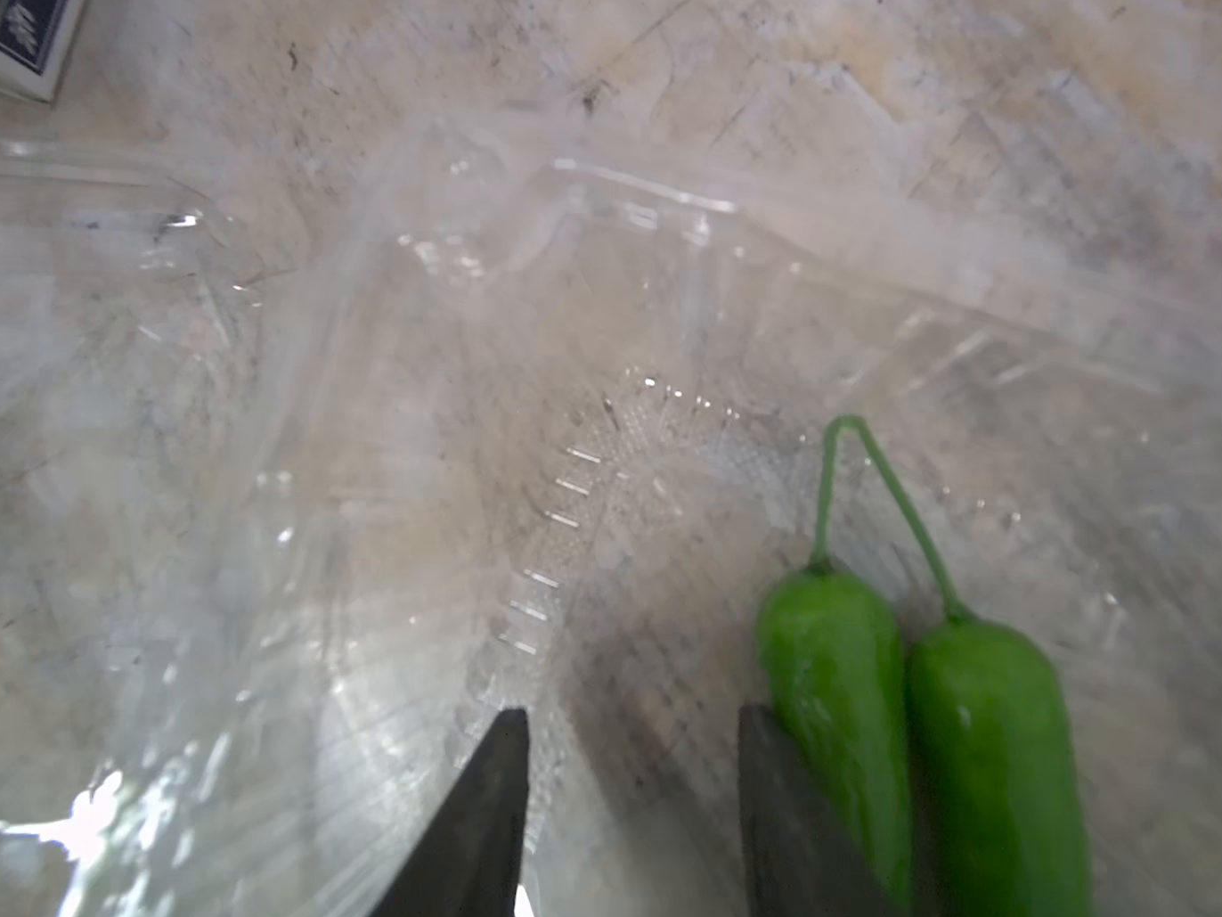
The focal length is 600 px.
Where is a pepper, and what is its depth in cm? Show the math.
Pixel: (826, 621)
Endpoints: (767, 674), (902, 661)
Span in pixels = sqrt((902 - 767)^2 + (674 - 661)^2) = 136 px
Actual span ≈ 2.0 cm
Depth = focal length * actual span / span in pixels = 600 * 2.0 / 136 = 8.8 cm
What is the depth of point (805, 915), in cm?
6.4
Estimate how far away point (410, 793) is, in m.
0.11
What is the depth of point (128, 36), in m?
0.14
